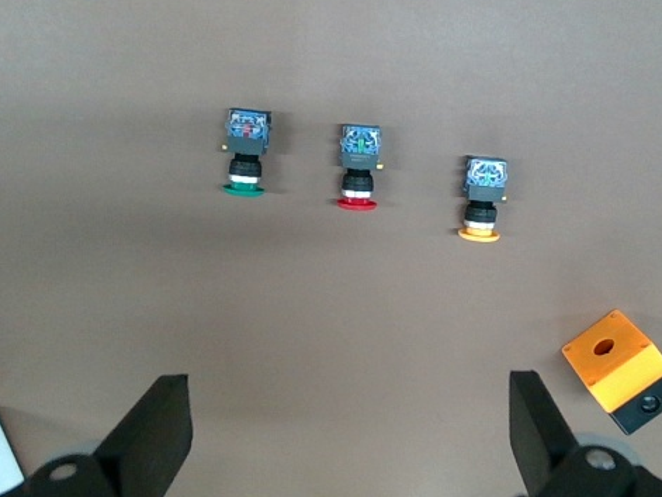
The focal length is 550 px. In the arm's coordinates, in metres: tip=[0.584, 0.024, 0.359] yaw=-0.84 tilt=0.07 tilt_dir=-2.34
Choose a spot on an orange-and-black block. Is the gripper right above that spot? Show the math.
Orange-and-black block: at (623, 369)
Going straight down, the gripper lands at: (368, 181)
Gap right in the image: about 0.227 m
Gap up in the image: about -0.169 m
Image right, in the arm's axes = (cos(yaw), sin(yaw)) = (cos(-0.84), sin(-0.84)) = (0.667, -0.745)
Image up, in the arm's axes = (-sin(yaw), cos(yaw)) = (0.745, 0.667)
Move = gap right * image right + gap up * image up = 0.227 * (0.667, -0.745) + (-0.169) * (0.745, 0.667) = (0.026, -0.282) m
Goal = tip + move = (0.584, 0.024) + (0.026, -0.282) = (0.610, -0.258) m
Length of the move = sqrt(0.026^2 + (-0.282)^2) = 0.283 m
Lined up (within 0.02 m)? 0.283 >= 0.02, so no
